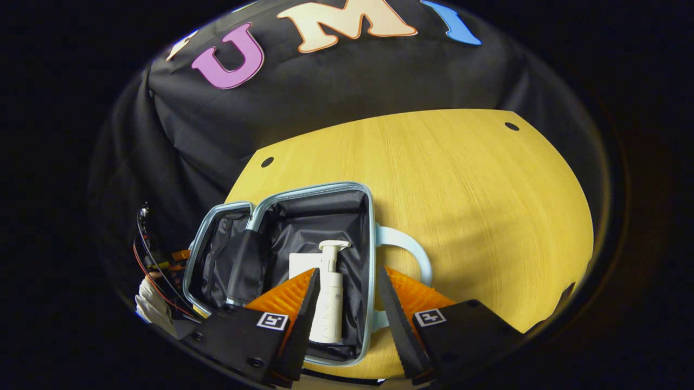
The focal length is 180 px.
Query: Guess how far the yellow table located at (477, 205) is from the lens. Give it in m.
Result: That's 0.246 m.
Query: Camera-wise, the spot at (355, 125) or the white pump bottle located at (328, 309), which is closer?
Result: The white pump bottle located at (328, 309) sits closer.
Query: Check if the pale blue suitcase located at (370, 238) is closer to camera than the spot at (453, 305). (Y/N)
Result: N
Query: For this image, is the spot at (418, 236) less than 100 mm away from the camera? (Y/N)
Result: N
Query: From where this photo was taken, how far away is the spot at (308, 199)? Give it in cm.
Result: It's roughly 29.9 cm from the lens.
